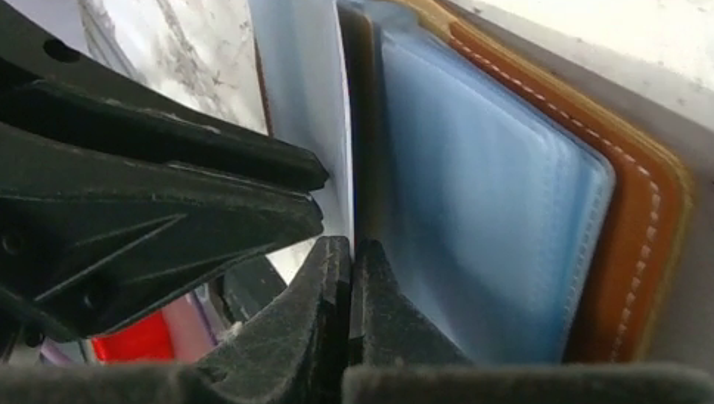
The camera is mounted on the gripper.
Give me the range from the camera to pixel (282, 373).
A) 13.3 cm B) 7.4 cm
B) 7.4 cm

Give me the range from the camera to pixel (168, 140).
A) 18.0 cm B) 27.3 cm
A) 18.0 cm

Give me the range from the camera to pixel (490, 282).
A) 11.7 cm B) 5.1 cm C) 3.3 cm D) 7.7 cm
A) 11.7 cm

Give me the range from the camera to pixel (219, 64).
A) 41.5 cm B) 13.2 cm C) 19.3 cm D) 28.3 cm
D) 28.3 cm

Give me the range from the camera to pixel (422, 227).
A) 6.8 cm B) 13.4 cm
B) 13.4 cm

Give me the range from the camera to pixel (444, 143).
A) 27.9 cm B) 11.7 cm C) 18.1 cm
B) 11.7 cm

